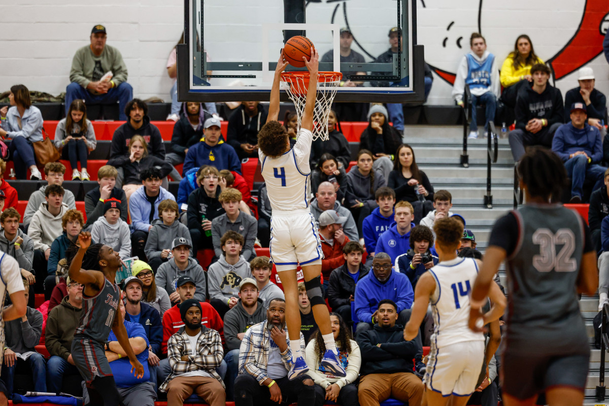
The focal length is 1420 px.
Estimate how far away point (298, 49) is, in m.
13.41
